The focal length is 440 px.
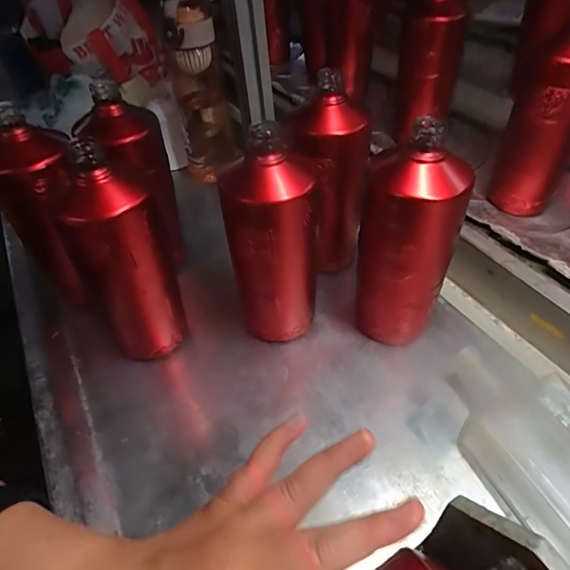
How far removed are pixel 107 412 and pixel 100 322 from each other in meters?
0.11

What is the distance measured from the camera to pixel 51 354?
1.497ft

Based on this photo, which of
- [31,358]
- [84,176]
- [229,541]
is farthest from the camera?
[31,358]

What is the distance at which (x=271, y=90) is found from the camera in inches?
28.18

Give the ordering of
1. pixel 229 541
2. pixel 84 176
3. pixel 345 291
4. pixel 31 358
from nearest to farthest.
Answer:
pixel 229 541, pixel 84 176, pixel 31 358, pixel 345 291

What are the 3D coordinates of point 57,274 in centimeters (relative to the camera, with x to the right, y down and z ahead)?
(-24.8, -1.1, 47.5)

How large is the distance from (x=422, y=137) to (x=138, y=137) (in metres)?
0.26

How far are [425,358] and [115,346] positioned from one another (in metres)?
0.32

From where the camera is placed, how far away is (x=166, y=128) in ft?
2.40

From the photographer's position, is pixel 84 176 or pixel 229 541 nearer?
pixel 229 541

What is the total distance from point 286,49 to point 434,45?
0.65m

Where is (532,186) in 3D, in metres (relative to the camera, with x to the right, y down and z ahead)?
(0.296, -0.117, 0.522)

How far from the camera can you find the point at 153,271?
0.36 m

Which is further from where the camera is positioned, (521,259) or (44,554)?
(521,259)

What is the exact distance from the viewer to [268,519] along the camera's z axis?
0.688 ft

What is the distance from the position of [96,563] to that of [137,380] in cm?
23.0

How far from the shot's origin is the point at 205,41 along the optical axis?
632 mm

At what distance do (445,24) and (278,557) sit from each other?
628 millimetres

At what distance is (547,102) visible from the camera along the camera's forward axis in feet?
1.47

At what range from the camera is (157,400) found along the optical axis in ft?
1.36

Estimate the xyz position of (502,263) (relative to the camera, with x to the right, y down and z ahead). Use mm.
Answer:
(232, -23, 464)

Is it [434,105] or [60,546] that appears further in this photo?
[434,105]

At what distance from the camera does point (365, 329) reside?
46.2 cm
